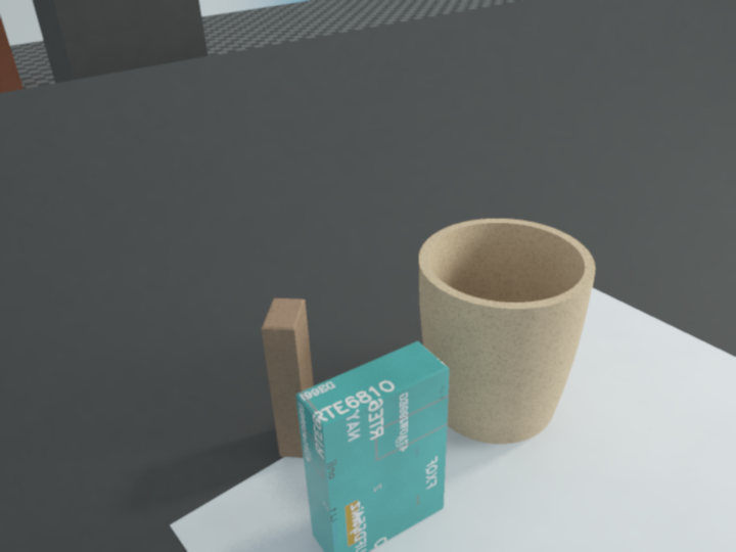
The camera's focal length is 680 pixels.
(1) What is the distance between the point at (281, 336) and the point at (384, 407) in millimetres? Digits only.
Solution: 67
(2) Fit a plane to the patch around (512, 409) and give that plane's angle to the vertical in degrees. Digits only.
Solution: 7
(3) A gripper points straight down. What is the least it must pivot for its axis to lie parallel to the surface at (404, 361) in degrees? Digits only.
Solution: 90
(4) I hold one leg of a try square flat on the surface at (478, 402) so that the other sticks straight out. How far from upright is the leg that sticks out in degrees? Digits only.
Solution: 83
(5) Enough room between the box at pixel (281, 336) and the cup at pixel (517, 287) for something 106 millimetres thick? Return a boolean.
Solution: false
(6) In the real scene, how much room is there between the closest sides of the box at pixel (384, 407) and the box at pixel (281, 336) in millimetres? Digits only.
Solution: 40
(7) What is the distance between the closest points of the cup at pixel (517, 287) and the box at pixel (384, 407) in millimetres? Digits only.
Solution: 29
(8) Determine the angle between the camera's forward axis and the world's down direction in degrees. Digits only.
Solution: 58
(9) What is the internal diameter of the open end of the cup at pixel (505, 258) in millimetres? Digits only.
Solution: 74
